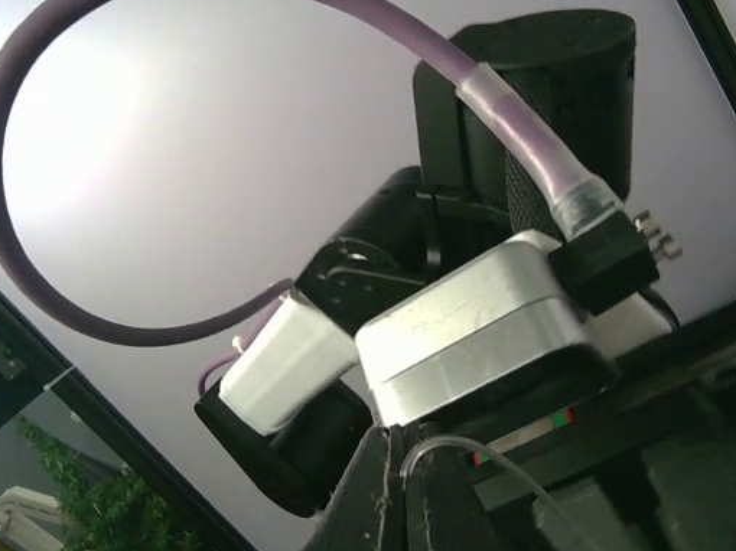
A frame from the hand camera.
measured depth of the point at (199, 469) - 84.0 cm.
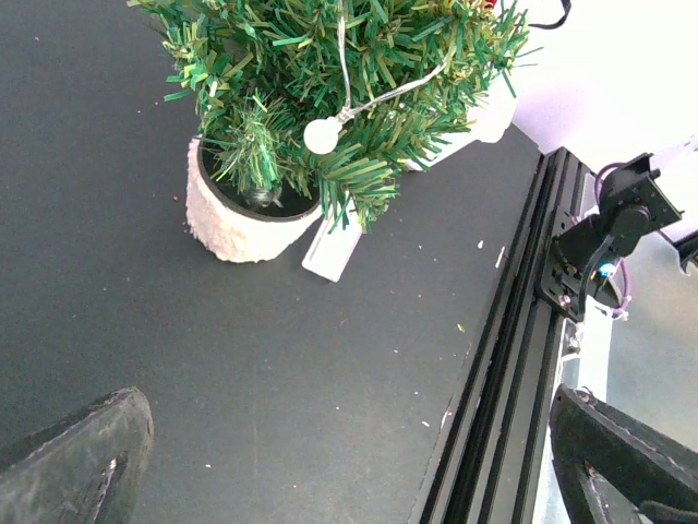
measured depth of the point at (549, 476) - 37.7 cm.
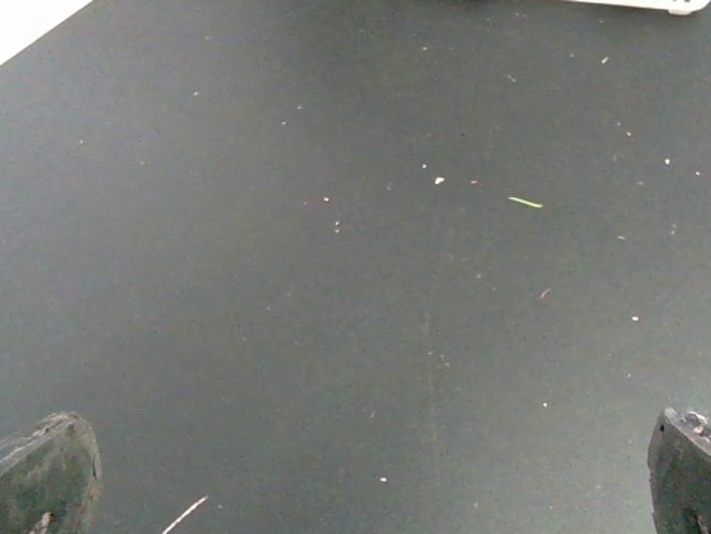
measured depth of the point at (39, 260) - 44.5 cm.
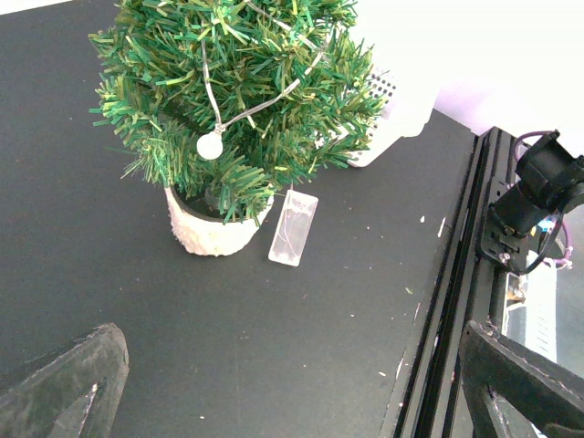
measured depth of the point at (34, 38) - 50.5 cm.
